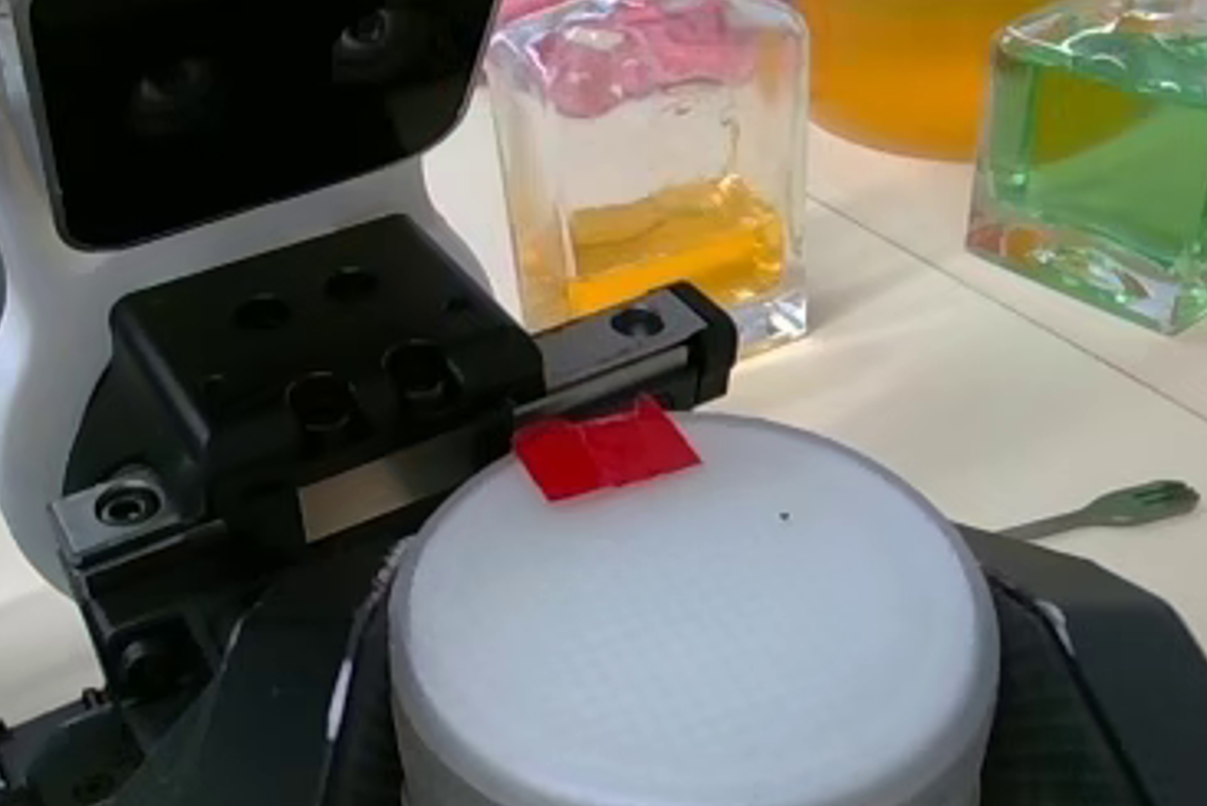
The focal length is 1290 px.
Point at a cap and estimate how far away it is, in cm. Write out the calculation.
Pixel: (698, 656)
Edge pixels: (396, 705), (991, 705)
Size in pixels = 991 - 396 = 595 px
Real size ≈ 3.4 cm
Distance from the camera = focal length · real size / size in pixels = 1290 · 3.4 / 595 = 7.4 cm
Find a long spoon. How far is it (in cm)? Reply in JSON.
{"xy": [1096, 511], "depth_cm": 36.1}
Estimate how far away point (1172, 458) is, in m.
0.378
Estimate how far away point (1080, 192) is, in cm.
43.1
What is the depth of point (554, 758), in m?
0.070
